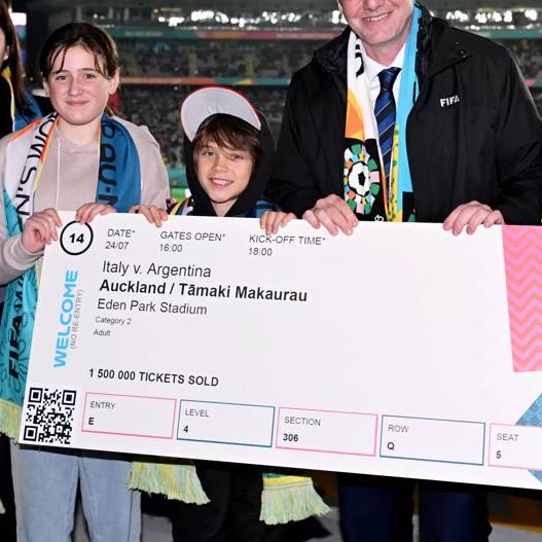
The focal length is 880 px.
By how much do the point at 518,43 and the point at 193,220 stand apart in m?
40.4

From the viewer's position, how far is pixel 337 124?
10.2 ft

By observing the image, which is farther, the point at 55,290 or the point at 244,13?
the point at 244,13

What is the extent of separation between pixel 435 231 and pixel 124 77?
40967 millimetres

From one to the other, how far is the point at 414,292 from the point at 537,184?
0.56m

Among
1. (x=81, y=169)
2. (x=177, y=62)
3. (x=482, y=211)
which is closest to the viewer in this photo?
(x=482, y=211)

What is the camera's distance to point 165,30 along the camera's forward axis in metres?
42.4

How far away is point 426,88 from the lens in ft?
9.62

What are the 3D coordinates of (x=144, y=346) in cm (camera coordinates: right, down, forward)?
(-43, 25, 299)

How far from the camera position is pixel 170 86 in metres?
43.0

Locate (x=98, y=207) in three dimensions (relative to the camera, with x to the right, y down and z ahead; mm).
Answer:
(-603, -223, 3087)

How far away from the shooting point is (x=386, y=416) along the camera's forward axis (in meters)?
2.74

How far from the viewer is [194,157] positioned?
3252 millimetres

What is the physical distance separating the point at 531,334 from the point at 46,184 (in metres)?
1.77

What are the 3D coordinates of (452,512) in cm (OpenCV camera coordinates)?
(59, 79, 291)

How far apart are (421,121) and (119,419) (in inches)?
55.4

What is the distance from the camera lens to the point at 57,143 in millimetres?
3265

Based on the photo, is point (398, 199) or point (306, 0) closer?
point (398, 199)

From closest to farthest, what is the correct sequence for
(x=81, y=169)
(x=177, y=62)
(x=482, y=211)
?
1. (x=482, y=211)
2. (x=81, y=169)
3. (x=177, y=62)

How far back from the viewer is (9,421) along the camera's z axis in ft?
10.6

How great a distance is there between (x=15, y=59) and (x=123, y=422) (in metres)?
1.73

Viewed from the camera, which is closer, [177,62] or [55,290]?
[55,290]

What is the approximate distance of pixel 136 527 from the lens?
321cm
